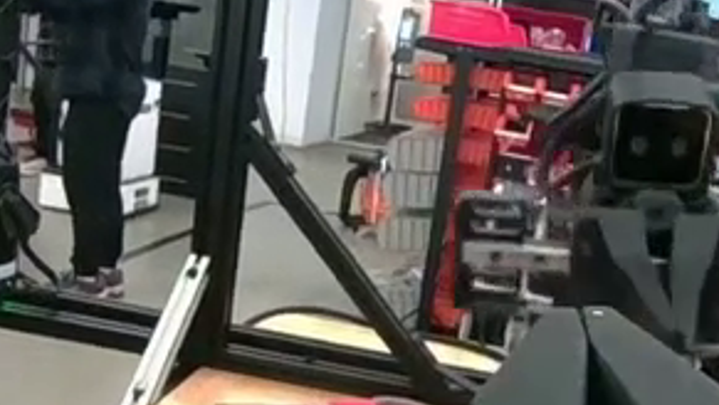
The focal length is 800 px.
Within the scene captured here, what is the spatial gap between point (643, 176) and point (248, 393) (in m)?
0.479

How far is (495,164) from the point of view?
2486 millimetres

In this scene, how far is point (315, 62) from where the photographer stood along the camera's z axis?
5076 mm

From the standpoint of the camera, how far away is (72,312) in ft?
2.742

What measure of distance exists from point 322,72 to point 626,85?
15.747ft

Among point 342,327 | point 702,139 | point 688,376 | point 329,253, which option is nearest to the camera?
point 688,376

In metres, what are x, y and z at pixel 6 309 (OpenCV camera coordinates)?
(-0.331, 0.103, 0.832)

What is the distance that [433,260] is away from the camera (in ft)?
8.638

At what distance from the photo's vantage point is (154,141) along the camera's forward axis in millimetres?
4060

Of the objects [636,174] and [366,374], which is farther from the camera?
[366,374]

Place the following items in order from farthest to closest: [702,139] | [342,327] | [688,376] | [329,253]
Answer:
1. [342,327]
2. [329,253]
3. [702,139]
4. [688,376]

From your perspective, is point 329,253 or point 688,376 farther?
point 329,253

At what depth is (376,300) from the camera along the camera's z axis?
0.755 m

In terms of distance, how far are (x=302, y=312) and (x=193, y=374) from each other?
18.6 centimetres

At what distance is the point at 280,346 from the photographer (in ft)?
2.666

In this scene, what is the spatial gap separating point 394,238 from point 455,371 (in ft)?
7.019

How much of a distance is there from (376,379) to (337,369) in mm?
39

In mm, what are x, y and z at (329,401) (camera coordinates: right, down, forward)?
(-23, 179, 736)

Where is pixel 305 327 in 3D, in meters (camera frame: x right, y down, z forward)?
(-0.054, 0.133, 0.879)

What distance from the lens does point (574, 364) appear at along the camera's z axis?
8.2 centimetres

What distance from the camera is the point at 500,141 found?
246.7cm

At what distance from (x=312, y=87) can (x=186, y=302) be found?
4413mm
